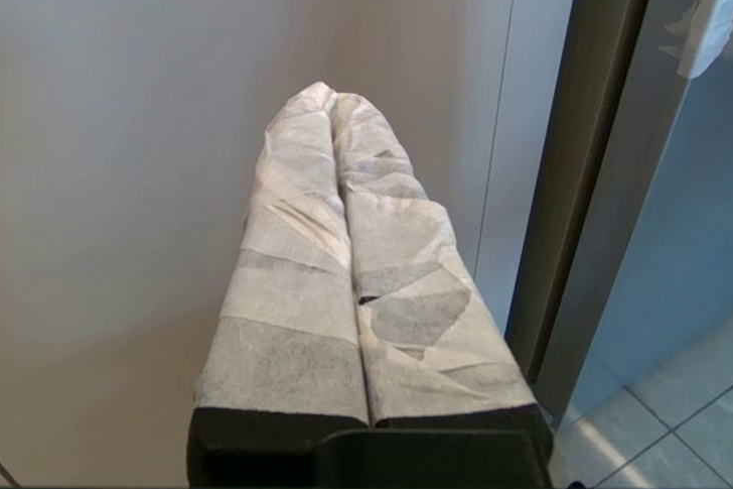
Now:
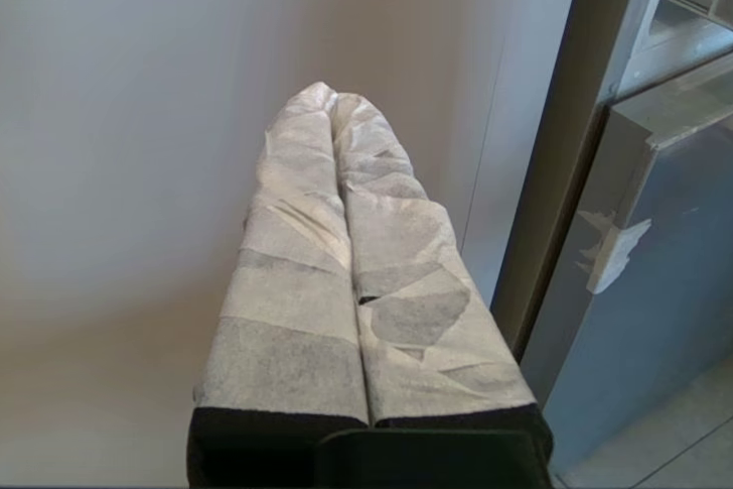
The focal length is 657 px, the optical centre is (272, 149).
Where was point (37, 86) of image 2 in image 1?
out of view
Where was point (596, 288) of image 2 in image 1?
[692, 71]
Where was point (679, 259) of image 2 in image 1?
out of view
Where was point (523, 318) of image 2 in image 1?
[586, 154]
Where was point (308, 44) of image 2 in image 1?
out of view
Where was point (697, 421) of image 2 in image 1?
out of view
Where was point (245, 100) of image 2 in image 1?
out of view
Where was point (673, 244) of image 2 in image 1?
out of view
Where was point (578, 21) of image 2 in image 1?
out of view
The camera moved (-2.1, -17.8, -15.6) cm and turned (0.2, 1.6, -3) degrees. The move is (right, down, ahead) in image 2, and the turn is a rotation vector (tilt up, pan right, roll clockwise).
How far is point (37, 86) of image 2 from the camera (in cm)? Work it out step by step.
In image 1: out of view, so can't triangulate
Depth by eye ≈ 32.4 cm
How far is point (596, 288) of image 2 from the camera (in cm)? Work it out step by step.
In image 1: (692, 71)
Lens distortion: small
Corrected for the turn = (692, 71) rotated by (-0.2, -1.6, 3) degrees = (670, 96)
Shift in y = 96 − 288 = -192 px
Pixels from centre = 96 − 149 = -53 px
Depth = (focal length × move down − pixels from centre × move ahead) ÷ shift = (657 × (-17.8) − (-53) × (-15.6)) ÷ (-192) = (-11694.6 − 826.8) ÷ (-192) = -12521.4 ÷ (-192) = 65.2 cm
